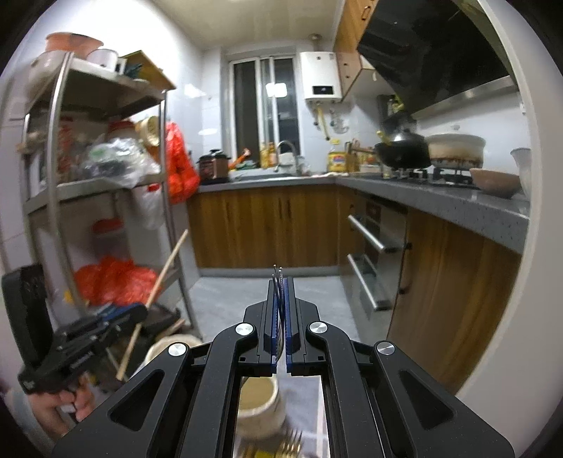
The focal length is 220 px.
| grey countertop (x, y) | (440, 197) |
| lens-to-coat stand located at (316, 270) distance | Not found. |
